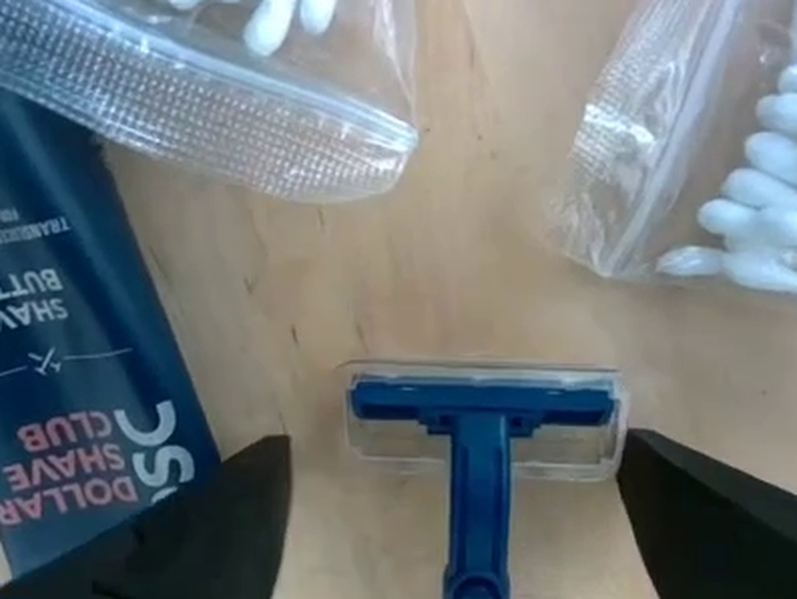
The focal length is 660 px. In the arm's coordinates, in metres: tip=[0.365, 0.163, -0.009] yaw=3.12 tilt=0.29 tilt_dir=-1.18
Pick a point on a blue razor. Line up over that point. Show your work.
Blue razor: at (472, 501)
Spot straight below the gripper: (474, 470)
Gap right in the picture ≈ 0.000 m
Gap up in the picture ≈ -0.001 m
Picture right, in the arm's axes = (cos(yaw), sin(yaw)) = (cos(3.12), sin(3.12)) = (-1.000, 0.022)
Picture up, in the arm's axes = (-sin(yaw), cos(yaw)) = (-0.022, -1.000)
Move = gap right · picture right + gap up · picture up = 0.000 · (-1.000, 0.022) + (-0.001) · (-0.022, -1.000) = (0.000, 0.001) m
New position = tip + move = (0.365, 0.163) + (0.000, 0.001) = (0.365, 0.164) m
Distance to move = √(0.000² + 0.001²) = 0.001 m
Lined up before moving (within 0.02 m)? 0.001 < 0.02, so yes
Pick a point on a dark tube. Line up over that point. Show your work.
Dark tube: at (53, 382)
Spot straight below the gripper: (474, 470)
Gap right in the picture ≈ -0.064 m
Gap up in the picture ≈ 0.016 m
Picture right, in the arm's axes = (cos(yaw), sin(yaw)) = (cos(3.12), sin(3.12)) = (-1.000, 0.022)
Picture up, in the arm's axes = (-sin(yaw), cos(yaw)) = (-0.022, -1.000)
Move = gap right · picture right + gap up · picture up = -0.064 · (-1.000, 0.022) + 0.016 · (-0.022, -1.000) = (0.064, -0.017) m
New position = tip + move = (0.365, 0.163) + (0.064, -0.017) = (0.429, 0.146) m
Distance to move = √(0.064² + (-0.017)²) = 0.066 m
Lined up before moving (within 0.02 m)? 0.066 ≥ 0.02, so no
